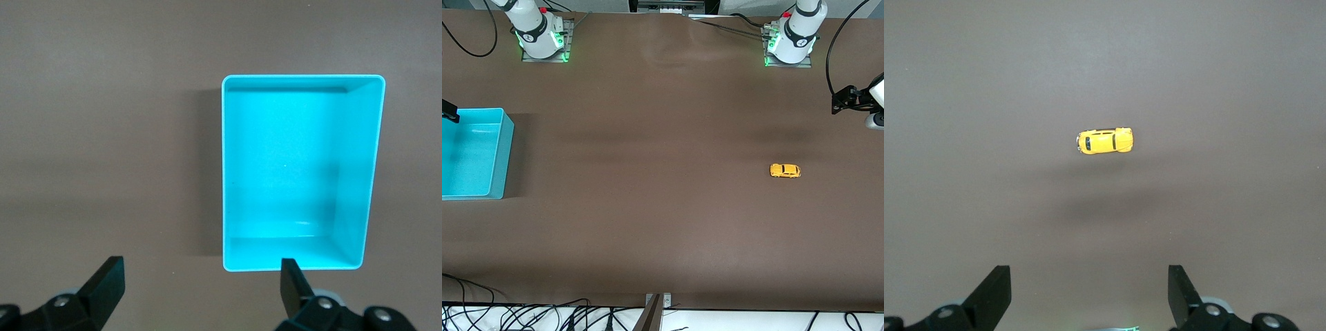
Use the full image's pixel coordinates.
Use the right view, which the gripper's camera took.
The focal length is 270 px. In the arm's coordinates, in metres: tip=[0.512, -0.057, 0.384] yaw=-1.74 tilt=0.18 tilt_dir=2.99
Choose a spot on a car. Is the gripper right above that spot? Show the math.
Car: at (1105, 140)
Going straight down, the gripper lands at: (1100, 150)
Gap right in the image ≈ 0.010 m
Gap up in the image ≈ 0.019 m
Image right, in the arm's axes = (cos(yaw), sin(yaw)) = (cos(-1.74), sin(-1.74)) = (-0.168, -0.986)
Image up, in the arm's axes = (-sin(yaw), cos(yaw)) = (0.986, -0.168)
Move = gap right · image right + gap up · image up = 0.010 · (-0.168, -0.986) + 0.019 · (0.986, -0.168) = (0.017, -0.013) m
New position = tip + move = (0.512, -0.057) + (0.017, -0.013) = (0.529, -0.070) m
Distance to move = √(0.017² + (-0.013)²) = 0.021 m
Lined up (within 0.02 m)? 0.021 ≥ 0.02, so no
